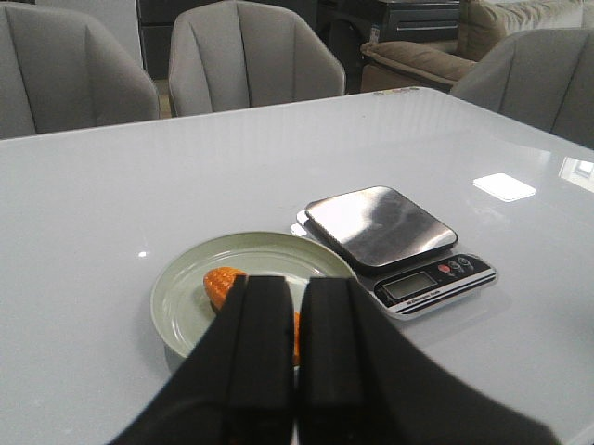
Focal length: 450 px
Which lies at a shorter distance from the camera: the spot at (287, 228) or the corn near (222, 283)?
corn near (222, 283)

How far does the corn near (222, 283) sit from the spot at (136, 427)? Report lengths in cm.
36.2

ok so the spot at (391, 234) and the plate near (180, 307), which one is further away from the camera in this shot
spot at (391, 234)

So how far is the plate near (180, 307) from the spot at (287, 228)? Report lengths in cm.
18.9

Distance of the spot at (373, 262) from the lens? Report lengths in cm.
46.6

